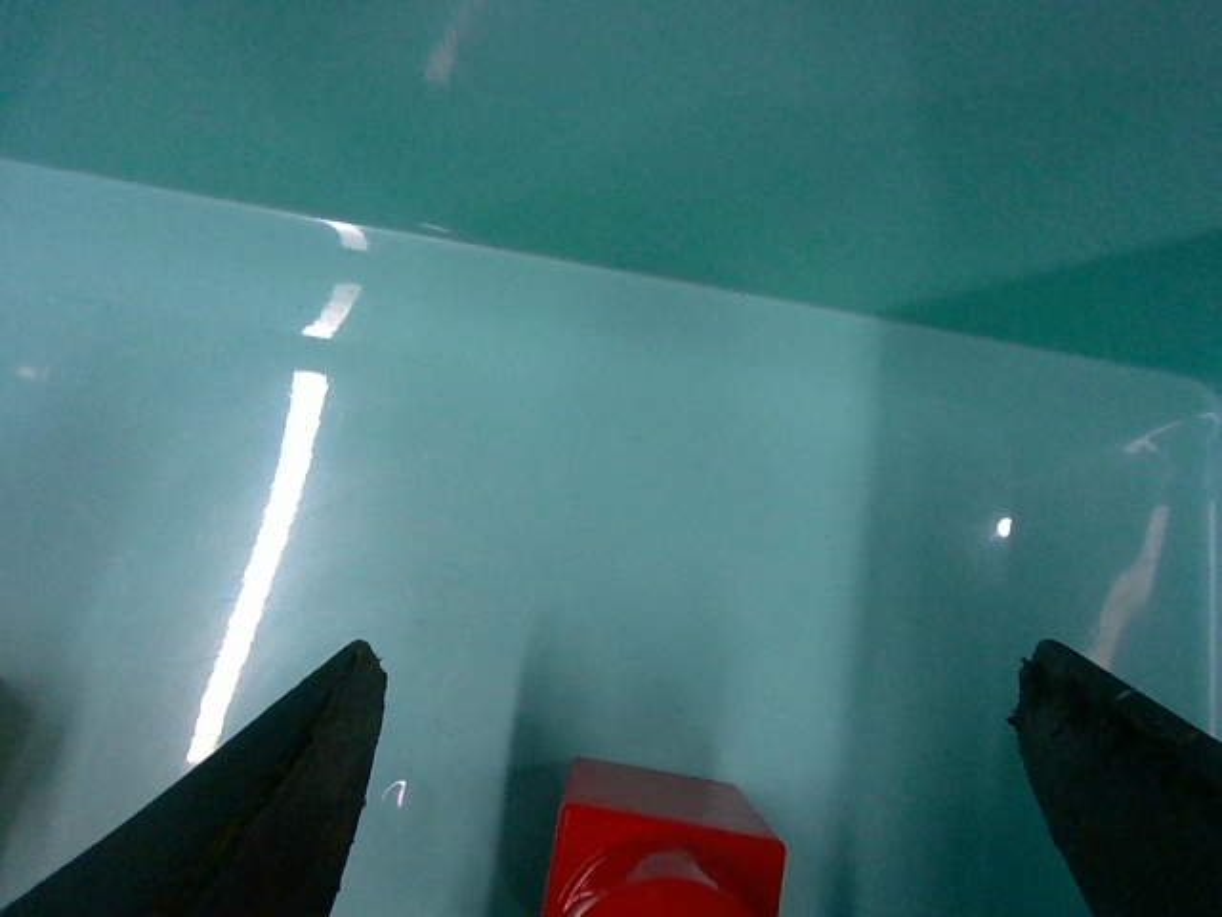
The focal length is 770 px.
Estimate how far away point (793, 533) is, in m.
0.14
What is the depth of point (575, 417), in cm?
14.8
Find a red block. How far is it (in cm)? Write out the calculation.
Position in the image: (663, 841)
Edge pixels: (554, 838), (778, 838)
Apparent size = 778 - 554 = 224 px
Physical size ≈ 2.9 cm
Depth = focal length × physical size / apparent size = 770 × 2.9 / 224 = 10.0 cm
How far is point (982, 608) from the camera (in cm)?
14.4
